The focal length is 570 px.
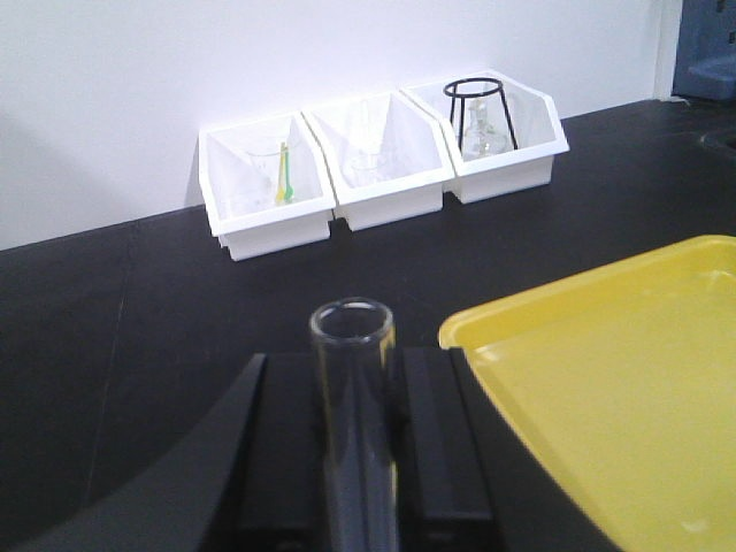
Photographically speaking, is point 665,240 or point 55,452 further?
point 665,240

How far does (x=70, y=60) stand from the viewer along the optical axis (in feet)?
2.520

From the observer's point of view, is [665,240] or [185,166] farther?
[185,166]

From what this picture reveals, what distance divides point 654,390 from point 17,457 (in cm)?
54.3

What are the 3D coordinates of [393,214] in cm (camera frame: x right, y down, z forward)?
(4.7, -4.9, 75.7)

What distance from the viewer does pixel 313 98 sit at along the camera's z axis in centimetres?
87.2

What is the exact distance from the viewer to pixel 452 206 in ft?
2.556

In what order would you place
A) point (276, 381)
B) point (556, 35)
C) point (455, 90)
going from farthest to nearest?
point (556, 35) > point (455, 90) > point (276, 381)

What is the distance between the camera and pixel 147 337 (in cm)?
62.5

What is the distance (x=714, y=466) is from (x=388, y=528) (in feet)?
1.282

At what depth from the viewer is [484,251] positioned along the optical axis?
67.2cm

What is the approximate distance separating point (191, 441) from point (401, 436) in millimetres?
33

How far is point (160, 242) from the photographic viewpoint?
0.811m

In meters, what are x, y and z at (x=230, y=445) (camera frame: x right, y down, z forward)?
(-0.019, 0.028, 0.082)

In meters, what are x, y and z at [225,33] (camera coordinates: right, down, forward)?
(-0.186, -0.305, 0.798)

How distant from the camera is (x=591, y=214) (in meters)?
0.711

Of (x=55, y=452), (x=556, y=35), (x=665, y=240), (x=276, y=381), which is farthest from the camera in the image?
(x=556, y=35)

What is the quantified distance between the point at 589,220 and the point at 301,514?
0.691 metres

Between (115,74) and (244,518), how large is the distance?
0.831 meters

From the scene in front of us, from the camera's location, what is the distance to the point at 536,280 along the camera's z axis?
0.610 meters

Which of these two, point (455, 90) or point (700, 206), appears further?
point (455, 90)

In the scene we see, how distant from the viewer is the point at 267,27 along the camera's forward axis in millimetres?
807

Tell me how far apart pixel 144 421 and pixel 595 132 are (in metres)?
0.784
